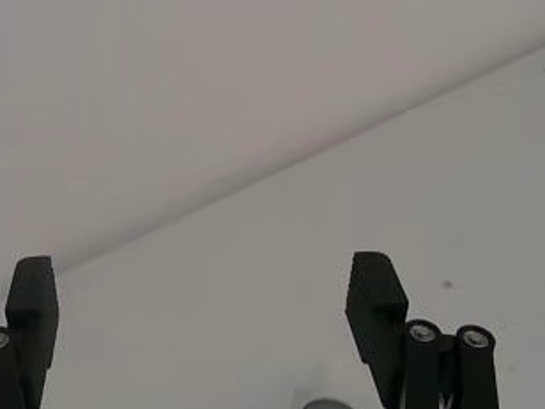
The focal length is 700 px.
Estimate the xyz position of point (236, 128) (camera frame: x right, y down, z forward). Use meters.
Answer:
(-0.026, -0.052, 0.477)

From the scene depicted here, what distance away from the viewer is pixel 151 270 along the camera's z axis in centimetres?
39.0

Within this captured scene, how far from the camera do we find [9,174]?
0.373 metres

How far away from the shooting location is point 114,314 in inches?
14.18

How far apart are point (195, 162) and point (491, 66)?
30.1 centimetres

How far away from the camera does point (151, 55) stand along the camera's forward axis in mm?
407

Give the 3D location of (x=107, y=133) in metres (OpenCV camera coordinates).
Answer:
(-0.099, -0.042, 0.408)

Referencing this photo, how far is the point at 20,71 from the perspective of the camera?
35.4 centimetres

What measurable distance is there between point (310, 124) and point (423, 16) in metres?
0.129

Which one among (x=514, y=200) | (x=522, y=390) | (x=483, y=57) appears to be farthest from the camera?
(x=483, y=57)

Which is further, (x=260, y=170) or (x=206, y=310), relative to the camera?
(x=260, y=170)

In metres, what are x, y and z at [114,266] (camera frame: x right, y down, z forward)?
(-0.091, 0.036, 0.394)

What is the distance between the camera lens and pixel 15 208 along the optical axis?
0.384 metres

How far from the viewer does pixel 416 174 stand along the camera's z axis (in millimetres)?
472

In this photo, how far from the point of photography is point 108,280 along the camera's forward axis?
383mm

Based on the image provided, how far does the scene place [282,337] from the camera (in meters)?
0.345

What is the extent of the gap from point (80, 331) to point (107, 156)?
4.54 inches

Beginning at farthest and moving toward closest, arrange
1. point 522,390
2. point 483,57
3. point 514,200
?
point 483,57
point 514,200
point 522,390

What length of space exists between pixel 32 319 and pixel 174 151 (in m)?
0.309

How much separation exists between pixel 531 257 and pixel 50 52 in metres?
0.282

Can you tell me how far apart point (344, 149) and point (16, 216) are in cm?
23.3
